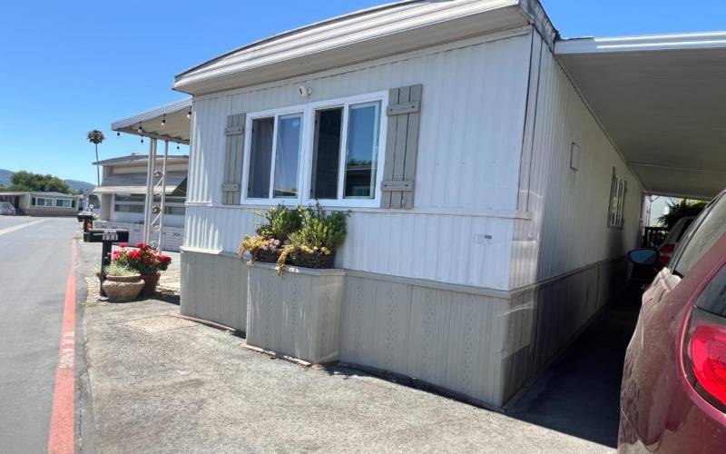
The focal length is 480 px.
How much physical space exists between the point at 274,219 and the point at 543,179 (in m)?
3.01

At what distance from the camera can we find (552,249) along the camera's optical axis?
544cm

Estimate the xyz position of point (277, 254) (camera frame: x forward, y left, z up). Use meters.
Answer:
(5.38, 0.97, -0.31)

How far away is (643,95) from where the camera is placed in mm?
5422

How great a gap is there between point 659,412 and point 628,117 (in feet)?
20.2

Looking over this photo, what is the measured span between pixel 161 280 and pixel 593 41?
9.46 metres

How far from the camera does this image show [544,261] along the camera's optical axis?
17.0 feet

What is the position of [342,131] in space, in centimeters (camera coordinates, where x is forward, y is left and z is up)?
(532, 23, 107)

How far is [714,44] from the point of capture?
3791 mm

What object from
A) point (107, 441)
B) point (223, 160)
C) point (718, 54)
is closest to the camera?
point (107, 441)

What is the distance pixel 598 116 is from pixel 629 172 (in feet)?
16.8

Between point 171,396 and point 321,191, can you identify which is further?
point 321,191

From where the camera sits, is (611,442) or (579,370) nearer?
(611,442)

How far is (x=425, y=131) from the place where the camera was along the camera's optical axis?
4695 mm

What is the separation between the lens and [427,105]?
185 inches

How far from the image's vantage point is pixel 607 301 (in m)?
10.0

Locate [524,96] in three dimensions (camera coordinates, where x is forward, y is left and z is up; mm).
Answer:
(4094, -1388, 1122)

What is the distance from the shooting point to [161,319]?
6.77 metres

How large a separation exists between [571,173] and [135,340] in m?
5.66

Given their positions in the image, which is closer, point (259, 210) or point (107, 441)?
point (107, 441)

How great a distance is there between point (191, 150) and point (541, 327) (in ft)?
17.9

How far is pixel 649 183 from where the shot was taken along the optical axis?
13.5 metres

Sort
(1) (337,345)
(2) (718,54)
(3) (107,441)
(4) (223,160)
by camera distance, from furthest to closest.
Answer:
(4) (223,160)
(1) (337,345)
(2) (718,54)
(3) (107,441)
